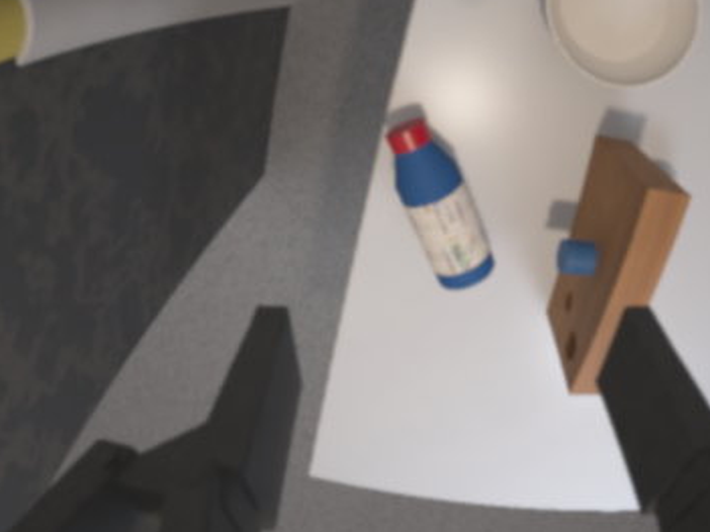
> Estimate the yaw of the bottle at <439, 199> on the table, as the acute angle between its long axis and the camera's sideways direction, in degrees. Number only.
64
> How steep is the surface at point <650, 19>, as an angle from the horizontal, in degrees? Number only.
0
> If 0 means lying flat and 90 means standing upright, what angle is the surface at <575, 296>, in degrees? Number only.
89
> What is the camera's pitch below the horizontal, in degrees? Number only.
56
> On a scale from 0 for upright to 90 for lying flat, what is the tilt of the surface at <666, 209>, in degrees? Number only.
90
